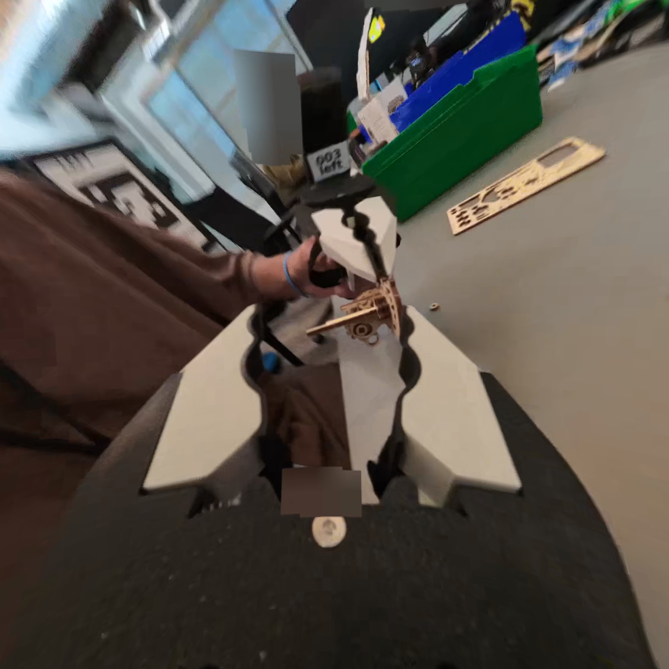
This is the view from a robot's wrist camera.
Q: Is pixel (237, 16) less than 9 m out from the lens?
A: Yes
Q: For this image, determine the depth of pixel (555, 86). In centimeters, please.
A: Around 52.1 cm.
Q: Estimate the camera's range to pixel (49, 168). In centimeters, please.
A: 51.3 cm or so.
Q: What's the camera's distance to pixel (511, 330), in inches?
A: Roughly 9.4 in from the viewpoint.
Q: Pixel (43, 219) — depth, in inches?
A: Close to 11.7 in.
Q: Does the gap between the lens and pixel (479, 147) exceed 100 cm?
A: No
